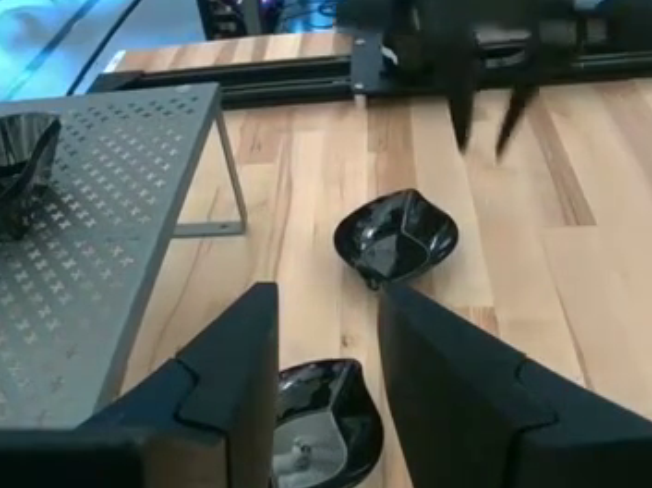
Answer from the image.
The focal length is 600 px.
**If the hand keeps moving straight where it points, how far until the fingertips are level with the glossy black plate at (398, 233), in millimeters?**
320 millimetres.

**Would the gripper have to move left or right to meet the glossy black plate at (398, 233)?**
Right.

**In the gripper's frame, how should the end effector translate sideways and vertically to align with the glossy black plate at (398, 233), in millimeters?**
Right 79 millimetres and down 115 millimetres.

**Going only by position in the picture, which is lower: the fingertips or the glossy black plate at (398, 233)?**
The fingertips.

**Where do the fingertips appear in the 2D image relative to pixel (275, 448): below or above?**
Above.

